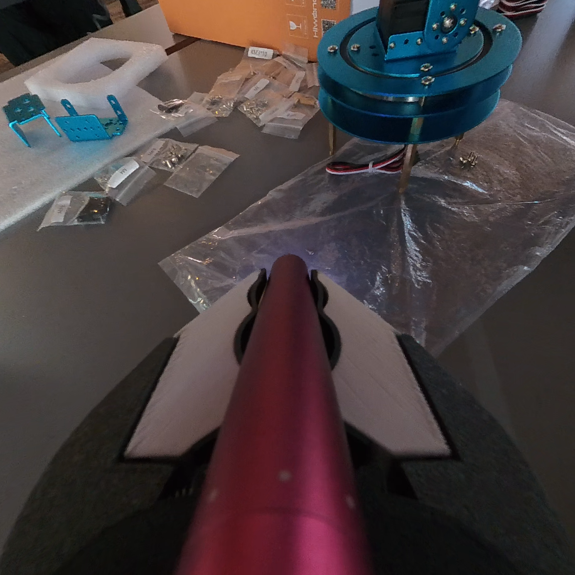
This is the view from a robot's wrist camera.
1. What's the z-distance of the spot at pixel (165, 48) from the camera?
0.432 meters
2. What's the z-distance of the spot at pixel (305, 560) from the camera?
0.039 meters
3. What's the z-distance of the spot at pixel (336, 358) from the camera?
0.088 meters
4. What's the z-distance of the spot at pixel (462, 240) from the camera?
0.208 meters
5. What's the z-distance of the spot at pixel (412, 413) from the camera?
0.069 meters
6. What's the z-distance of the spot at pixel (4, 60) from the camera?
2.511 meters
